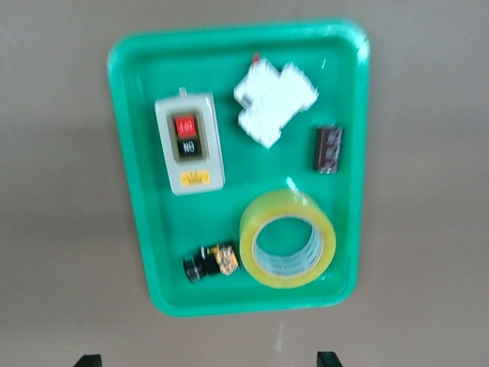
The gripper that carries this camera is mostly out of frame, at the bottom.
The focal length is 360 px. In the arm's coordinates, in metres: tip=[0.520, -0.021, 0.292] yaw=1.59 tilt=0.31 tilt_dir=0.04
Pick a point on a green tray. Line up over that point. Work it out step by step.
Green tray: pixel (151, 66)
Going straight down, the gripper lands at: (223, 180)
Error right in the picture ~ -0.073 m
Error up in the picture ~ 0.128 m
Picture right, in the arm's axes = (cos(yaw), sin(yaw)) = (cos(1.59), sin(1.59)) = (-0.019, 1.000)
Picture up, in the arm's axes = (-sin(yaw), cos(yaw)) = (-1.000, -0.019)
Move = error right * picture right + error up * picture up = -0.073 * (-0.019, 1.000) + 0.128 * (-1.000, -0.019) = (-0.127, -0.075) m
New position = tip + move = (0.520, -0.021) + (-0.127, -0.075) = (0.393, -0.096) m
Distance to move = sqrt((-0.127)**2 + (-0.075)**2) = 0.147 m
Already lined up (within 0.02 m)? 0.147 >= 0.02, so no
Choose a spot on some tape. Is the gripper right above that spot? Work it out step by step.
Tape: pixel (297, 269)
Going straight down, the gripper lands at: (223, 180)
Error right in the picture ~ 0.088 m
Error up in the picture ~ -0.104 m
Picture right, in the arm's axes = (cos(yaw), sin(yaw)) = (cos(1.59), sin(1.59)) = (-0.019, 1.000)
Picture up, in the arm's axes = (-sin(yaw), cos(yaw)) = (-1.000, -0.019)
Move = error right * picture right + error up * picture up = 0.088 * (-0.019, 1.000) + (-0.104) * (-1.000, -0.019) = (0.102, 0.090) m
New position = tip + move = (0.520, -0.021) + (0.102, 0.090) = (0.622, 0.069) m
Distance to move = sqrt(0.102**2 + 0.090**2) = 0.136 m
Lined up (within 0.02 m)? 0.136 >= 0.02, so no
